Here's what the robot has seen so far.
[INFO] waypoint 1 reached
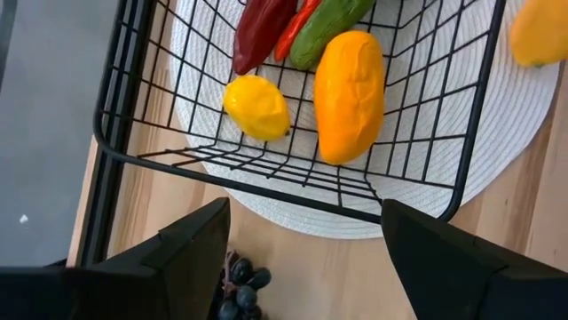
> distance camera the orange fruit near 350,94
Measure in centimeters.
22.6
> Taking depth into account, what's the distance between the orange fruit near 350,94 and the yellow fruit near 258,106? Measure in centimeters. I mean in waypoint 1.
7.9
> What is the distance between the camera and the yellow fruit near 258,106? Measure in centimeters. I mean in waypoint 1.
24.9
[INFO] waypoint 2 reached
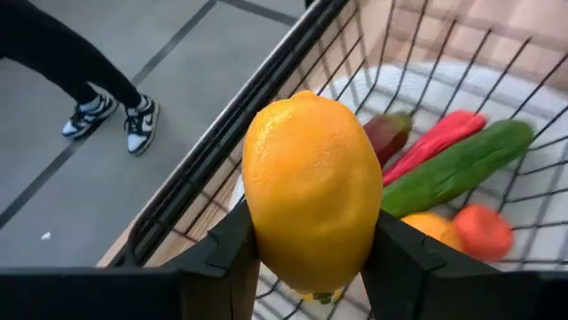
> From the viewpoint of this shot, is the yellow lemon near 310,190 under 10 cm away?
yes
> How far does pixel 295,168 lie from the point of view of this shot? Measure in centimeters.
7.7
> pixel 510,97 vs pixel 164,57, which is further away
pixel 164,57
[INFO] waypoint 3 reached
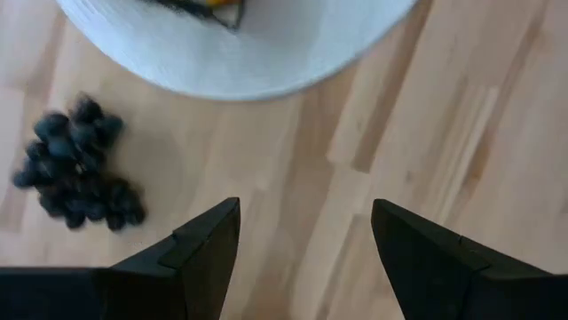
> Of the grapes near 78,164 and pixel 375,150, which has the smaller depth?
grapes near 78,164
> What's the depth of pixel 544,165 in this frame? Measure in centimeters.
27.3
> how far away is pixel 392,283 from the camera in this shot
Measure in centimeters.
9.2
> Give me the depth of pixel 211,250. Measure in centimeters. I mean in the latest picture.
7.4
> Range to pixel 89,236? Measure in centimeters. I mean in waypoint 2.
125.7
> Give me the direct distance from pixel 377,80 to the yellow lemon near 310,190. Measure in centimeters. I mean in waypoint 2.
27.0
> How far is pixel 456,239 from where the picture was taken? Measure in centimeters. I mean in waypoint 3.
7.3
